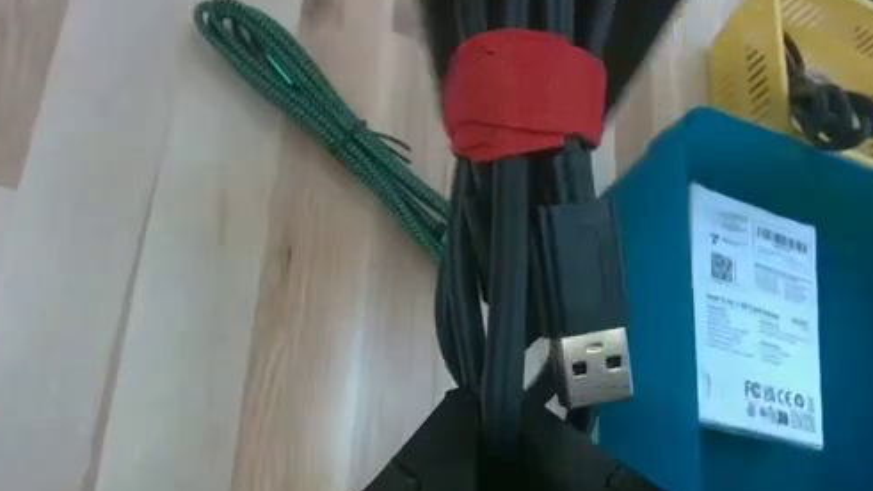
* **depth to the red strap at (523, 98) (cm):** 9.3
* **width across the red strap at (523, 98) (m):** 0.027
